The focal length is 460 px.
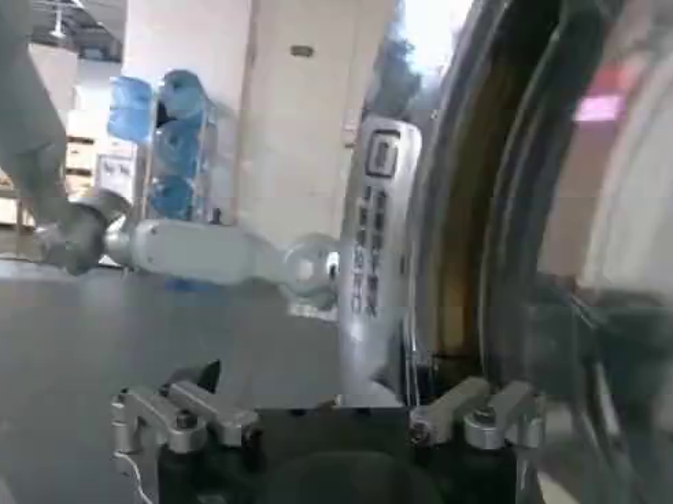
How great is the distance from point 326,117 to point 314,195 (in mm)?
601

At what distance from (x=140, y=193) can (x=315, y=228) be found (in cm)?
132.9

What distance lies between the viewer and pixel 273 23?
3.380 m

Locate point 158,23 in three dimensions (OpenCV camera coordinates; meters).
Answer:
(-1.289, -1.647, 3.199)

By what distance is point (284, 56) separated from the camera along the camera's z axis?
3.409 m

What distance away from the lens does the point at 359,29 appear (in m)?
3.498

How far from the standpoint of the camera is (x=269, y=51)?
3.386m

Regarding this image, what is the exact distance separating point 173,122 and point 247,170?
27.13 inches

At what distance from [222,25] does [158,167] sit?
4.039ft

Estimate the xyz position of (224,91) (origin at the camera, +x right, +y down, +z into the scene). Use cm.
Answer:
(-83.6, -119.0, 332.3)

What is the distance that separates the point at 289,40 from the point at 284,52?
0.100 meters

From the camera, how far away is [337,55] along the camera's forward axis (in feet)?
11.421

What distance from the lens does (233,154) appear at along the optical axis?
133.12 inches

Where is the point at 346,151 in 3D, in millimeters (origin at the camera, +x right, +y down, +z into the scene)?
(67, -779, 3558)

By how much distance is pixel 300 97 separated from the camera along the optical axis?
345.4 centimetres

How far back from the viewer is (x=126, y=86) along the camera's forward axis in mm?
2806

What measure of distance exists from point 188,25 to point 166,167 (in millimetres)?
1154

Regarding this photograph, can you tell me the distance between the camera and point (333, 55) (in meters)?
3.476
